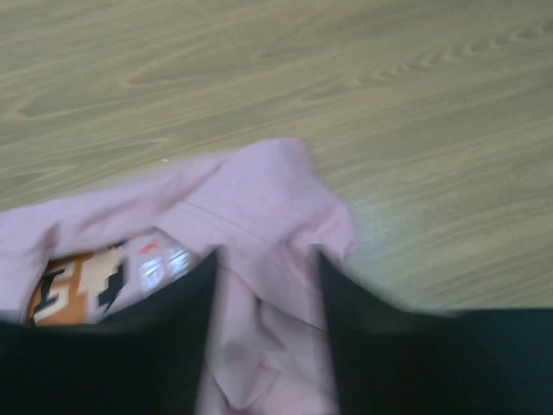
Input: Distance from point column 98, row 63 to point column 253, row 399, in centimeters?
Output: 34.0 cm
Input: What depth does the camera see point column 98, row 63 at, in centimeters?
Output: 34.9 cm
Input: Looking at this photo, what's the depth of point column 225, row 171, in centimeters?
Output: 30.4 cm
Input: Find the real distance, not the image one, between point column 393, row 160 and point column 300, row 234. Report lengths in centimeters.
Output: 11.0 cm
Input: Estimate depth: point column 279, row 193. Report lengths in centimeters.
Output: 30.1 cm
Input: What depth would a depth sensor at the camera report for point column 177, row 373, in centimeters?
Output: 10.0 cm
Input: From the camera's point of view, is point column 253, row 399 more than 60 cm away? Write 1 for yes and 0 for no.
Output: 0
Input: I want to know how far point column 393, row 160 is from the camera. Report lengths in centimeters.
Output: 31.4 cm
